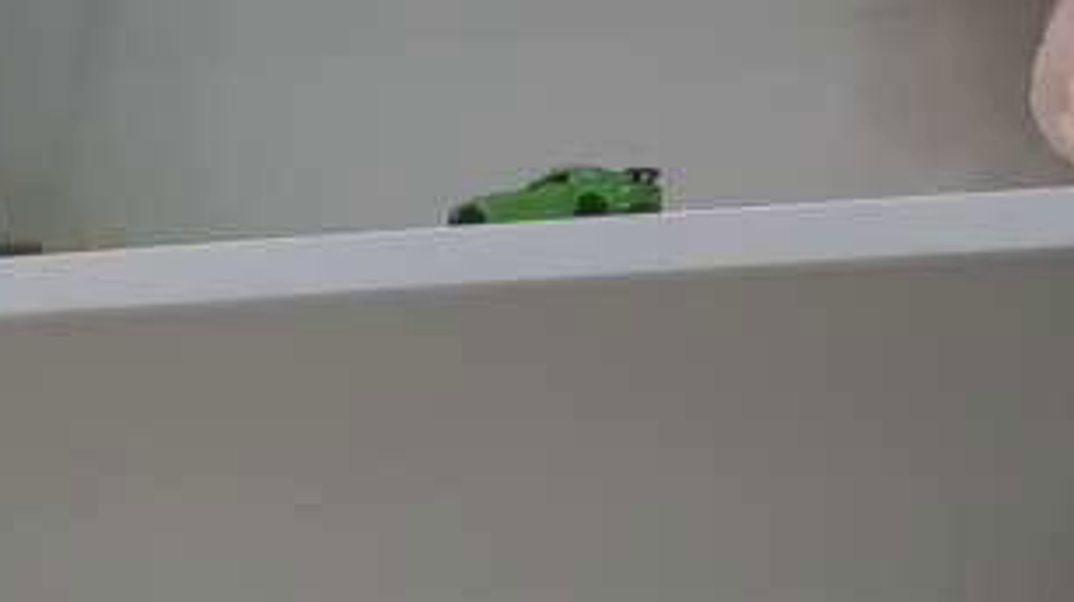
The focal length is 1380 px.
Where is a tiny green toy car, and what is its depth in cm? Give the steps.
Location: (568, 194)
Edges: (468, 200), (660, 185)
Size in the image = √((660 - 468)² + (200 - 185)²) = 193 px
Physical size ≈ 7.3 cm
Depth = focal length × physical size / size in the image = 1380 × 7.3 / 193 = 52.2 cm
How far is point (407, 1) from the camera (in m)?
0.650
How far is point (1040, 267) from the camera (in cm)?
65.7
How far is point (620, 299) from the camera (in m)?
0.664
